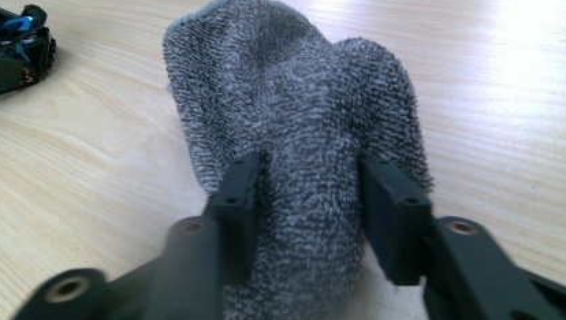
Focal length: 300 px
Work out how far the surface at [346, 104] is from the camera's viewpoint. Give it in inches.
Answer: Around 3.8 inches.
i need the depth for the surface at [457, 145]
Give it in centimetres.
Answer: Around 15.1 centimetres.
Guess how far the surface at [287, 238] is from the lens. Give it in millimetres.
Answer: Around 85 millimetres.
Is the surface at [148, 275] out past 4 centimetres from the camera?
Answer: Yes.
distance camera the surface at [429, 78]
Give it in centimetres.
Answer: Around 18.5 centimetres.
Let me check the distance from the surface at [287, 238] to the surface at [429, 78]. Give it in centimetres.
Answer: Around 15.4 centimetres.
